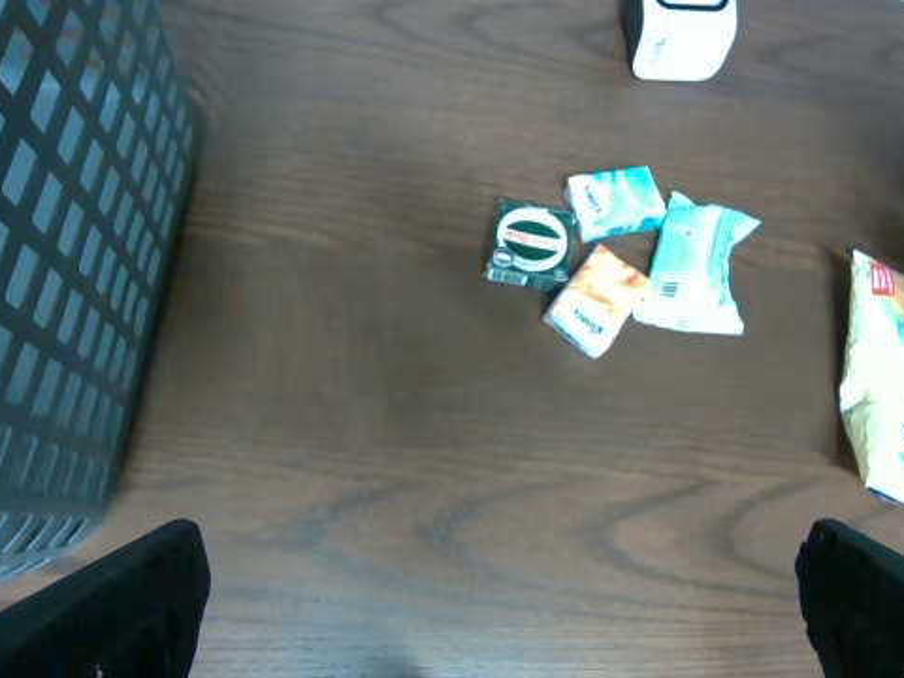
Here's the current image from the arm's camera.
Query: How far must I translate sideways so my jaws align with the teal packet at pixel (x=613, y=196)?
a: 3.6 in left
b: 3.6 in right
Result: b
Query: Tool tip moves 20 in along its heading. Still short of the teal packet at pixel (x=613, y=196) afterwards?
a: No
b: Yes
Result: a
